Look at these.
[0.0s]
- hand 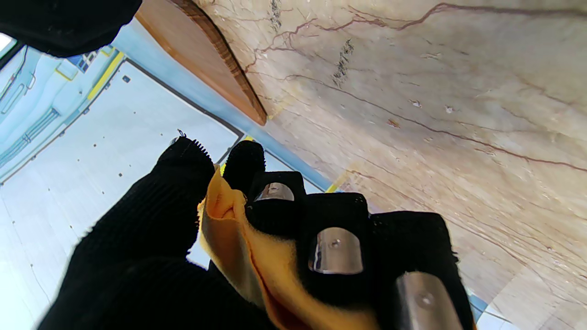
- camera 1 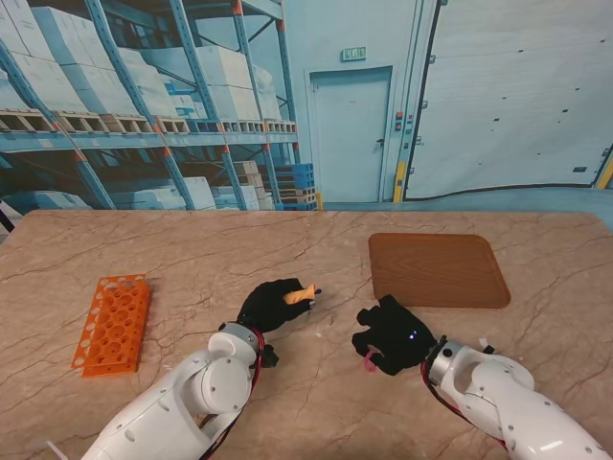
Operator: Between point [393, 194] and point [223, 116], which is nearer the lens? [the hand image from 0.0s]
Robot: point [393, 194]
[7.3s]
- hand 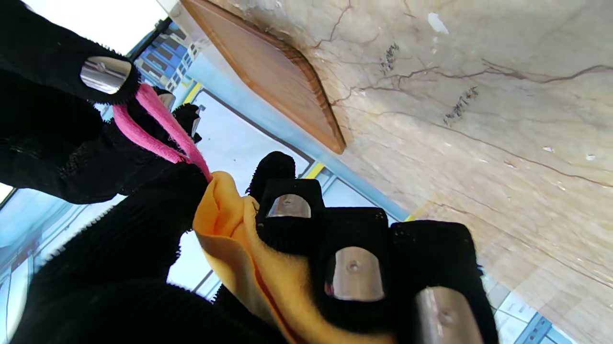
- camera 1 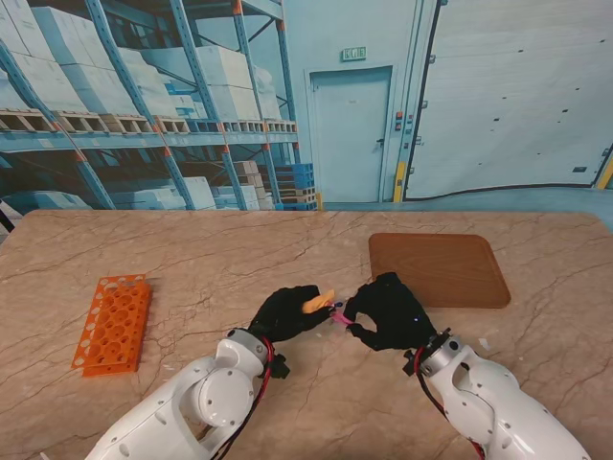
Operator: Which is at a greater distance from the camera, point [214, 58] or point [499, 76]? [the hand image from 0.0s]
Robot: point [214, 58]
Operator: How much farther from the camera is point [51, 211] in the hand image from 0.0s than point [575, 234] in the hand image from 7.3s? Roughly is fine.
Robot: 411 mm
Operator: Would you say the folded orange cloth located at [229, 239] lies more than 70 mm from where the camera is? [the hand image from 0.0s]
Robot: yes
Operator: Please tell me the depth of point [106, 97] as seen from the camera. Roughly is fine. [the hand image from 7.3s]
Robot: 97 mm
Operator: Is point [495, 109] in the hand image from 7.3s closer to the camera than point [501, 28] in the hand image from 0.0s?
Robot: no
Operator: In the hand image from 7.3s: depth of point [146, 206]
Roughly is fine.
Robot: 68 mm
